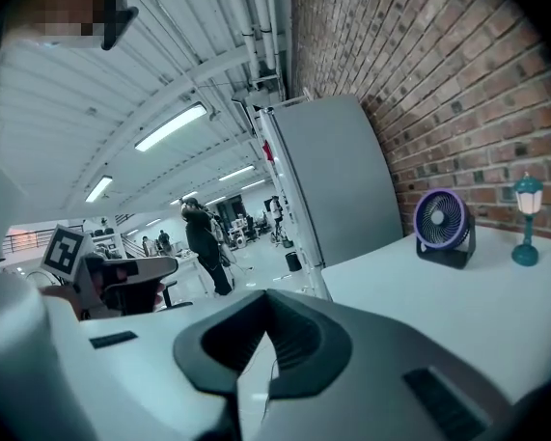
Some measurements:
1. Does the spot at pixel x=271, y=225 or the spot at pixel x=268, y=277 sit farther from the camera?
The spot at pixel x=271, y=225
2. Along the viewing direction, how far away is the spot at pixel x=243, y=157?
Approximately 3.63 m
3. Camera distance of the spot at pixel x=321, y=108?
Approximately 0.63 m
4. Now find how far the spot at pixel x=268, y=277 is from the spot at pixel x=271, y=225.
Approximately 1.90 m
